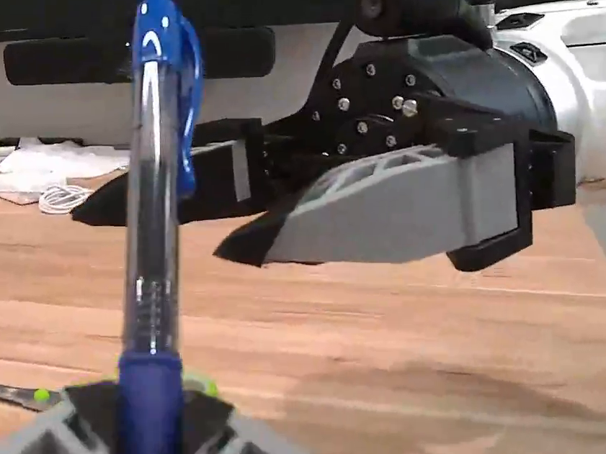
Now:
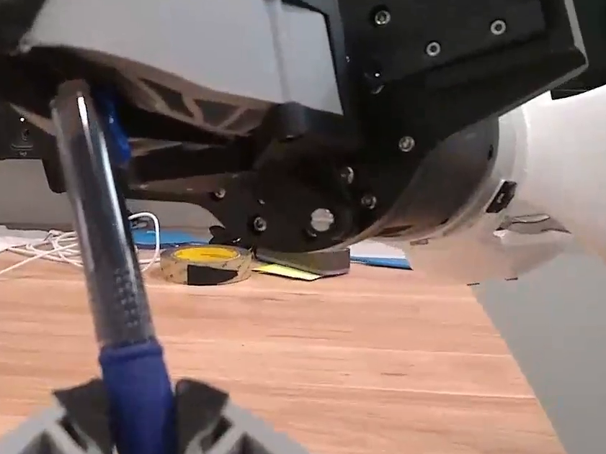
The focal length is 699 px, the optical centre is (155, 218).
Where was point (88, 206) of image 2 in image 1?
moved
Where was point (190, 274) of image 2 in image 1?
hidden
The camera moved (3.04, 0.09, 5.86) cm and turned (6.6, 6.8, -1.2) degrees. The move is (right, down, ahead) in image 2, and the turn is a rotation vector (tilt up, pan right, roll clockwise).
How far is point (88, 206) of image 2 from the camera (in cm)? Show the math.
Match in image 1: it moved, so can't triangulate
Estimated depth ≈ 12.5 cm
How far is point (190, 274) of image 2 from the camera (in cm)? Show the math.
Match in image 1: hidden, so can't triangulate
Estimated depth ≈ 82.5 cm
